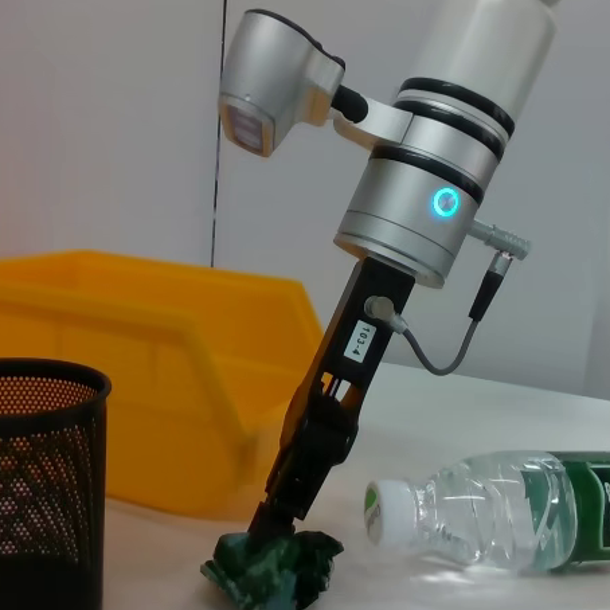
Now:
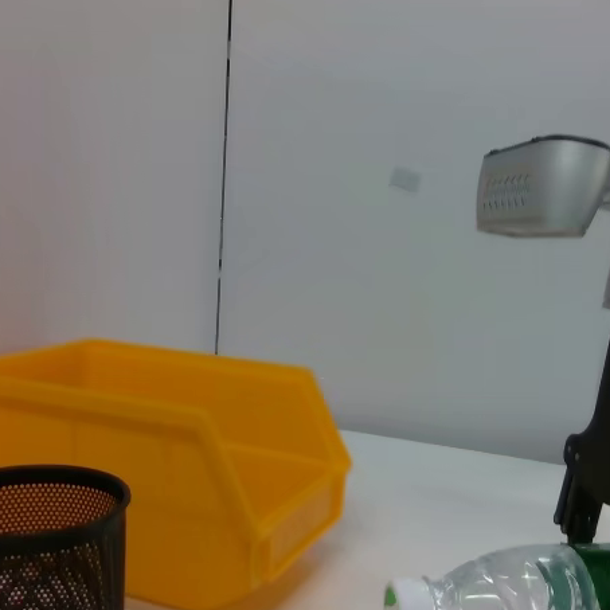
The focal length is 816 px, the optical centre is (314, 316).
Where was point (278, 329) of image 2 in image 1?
[274, 251]
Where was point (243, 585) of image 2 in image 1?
[227, 484]
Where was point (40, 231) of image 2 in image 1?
[28, 137]
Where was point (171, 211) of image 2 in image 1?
[164, 125]
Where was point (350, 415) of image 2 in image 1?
hidden
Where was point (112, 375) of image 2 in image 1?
[101, 285]
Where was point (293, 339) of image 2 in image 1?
[288, 260]
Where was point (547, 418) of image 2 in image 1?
[541, 342]
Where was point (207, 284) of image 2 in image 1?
[202, 202]
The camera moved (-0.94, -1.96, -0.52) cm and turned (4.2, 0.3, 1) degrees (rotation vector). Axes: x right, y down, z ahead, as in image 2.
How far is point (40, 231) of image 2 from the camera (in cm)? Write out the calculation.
Match in image 1: (28, 137)
Lens distortion: small
Corrected for the turn = (28, 137) rotated by (-4.2, -0.3, -1) degrees = (24, 204)
Shift in y = 204 - 231 = -27 px
Pixels from centre = 204 - 316 = -112 px
Depth = (focal length * move down - pixels from centre * move ahead) / shift = (816 * (-1.96) - (-112) * (-0.52)) / (-27) = (-1599.36 - 58.24) / (-27) = -1657.6 / (-27) = 61.4 cm
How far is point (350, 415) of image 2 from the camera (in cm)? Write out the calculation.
Match in image 1: hidden, so can't triangulate
Depth by eye ≈ 86.4 cm
